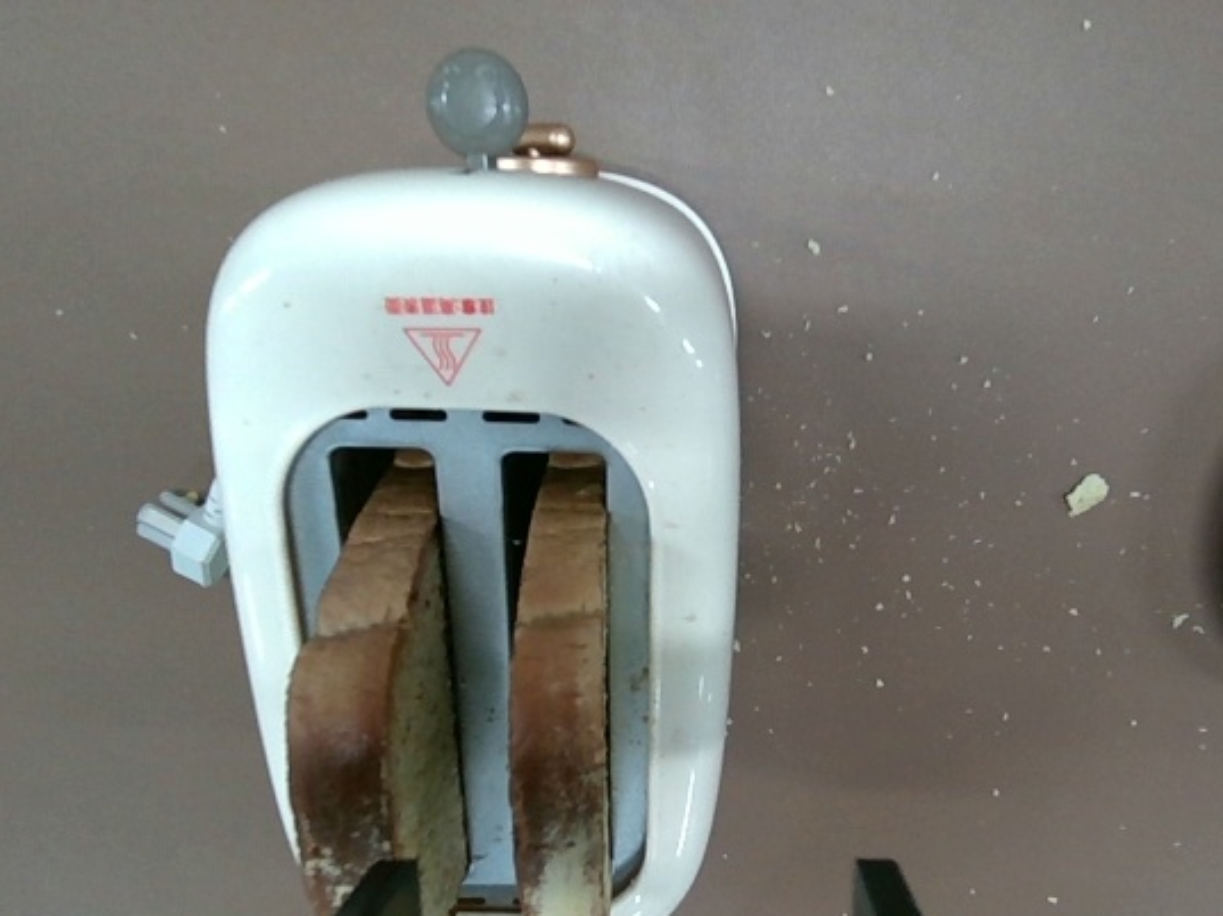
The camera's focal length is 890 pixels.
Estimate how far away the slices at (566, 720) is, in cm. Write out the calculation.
Real span ≈ 1.8 cm
Opposite edges: (510, 721), (606, 720)
Span in the image = √((606 − 510)² + (721 − 720)²) = 96 px
Distance = focal length × real span / span in the image = 890 × 1.8 / 96 = 16.7 cm
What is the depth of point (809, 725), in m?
0.423
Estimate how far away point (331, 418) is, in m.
0.202
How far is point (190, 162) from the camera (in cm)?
32.8
